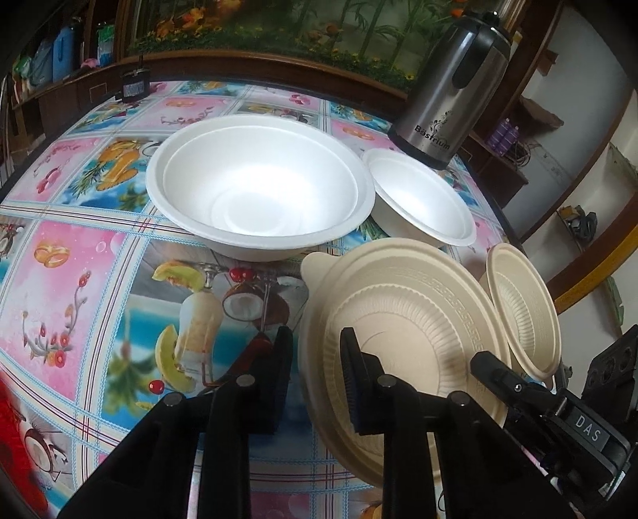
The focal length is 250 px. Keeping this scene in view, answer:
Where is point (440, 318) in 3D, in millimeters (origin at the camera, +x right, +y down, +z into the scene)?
(87, 34, 154)

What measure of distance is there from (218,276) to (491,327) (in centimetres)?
18.6

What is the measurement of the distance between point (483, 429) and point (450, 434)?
0.01 m

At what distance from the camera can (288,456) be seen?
0.10 metres

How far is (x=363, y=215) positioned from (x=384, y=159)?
0.431 feet

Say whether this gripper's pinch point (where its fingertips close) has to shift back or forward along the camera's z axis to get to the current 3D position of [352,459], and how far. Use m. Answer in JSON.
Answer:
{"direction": "back", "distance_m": 0.060}

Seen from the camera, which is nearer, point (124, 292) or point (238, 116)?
point (124, 292)

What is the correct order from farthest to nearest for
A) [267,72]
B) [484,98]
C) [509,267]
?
[267,72], [484,98], [509,267]

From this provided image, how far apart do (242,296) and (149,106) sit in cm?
36.7

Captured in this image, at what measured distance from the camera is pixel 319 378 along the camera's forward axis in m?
0.08

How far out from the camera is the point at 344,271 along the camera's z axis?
12.0 cm

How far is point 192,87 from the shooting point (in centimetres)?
31.6

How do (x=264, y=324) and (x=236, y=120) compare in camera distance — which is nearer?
(x=264, y=324)

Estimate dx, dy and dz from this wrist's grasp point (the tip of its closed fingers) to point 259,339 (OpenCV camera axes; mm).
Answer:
(-32, 5, 4)

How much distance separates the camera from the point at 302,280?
0.16m

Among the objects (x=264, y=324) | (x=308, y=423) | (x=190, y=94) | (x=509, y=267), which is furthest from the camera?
(x=190, y=94)

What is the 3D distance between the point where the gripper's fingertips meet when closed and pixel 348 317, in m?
0.02

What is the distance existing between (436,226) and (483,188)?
30.6 centimetres

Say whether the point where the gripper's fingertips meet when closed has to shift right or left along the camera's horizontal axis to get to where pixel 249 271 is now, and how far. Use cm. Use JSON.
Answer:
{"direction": "left", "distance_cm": 4.3}

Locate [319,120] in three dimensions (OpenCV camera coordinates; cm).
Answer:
(0.5, -23.0, 32.9)

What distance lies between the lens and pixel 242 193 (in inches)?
7.60

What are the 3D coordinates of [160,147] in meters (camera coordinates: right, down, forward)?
(-0.103, -0.081, 0.124)

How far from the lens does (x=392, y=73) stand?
0.85 meters

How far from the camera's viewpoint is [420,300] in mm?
156

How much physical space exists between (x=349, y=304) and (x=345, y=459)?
0.283ft

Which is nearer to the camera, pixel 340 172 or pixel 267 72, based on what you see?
pixel 340 172

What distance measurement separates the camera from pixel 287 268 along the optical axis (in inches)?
6.56
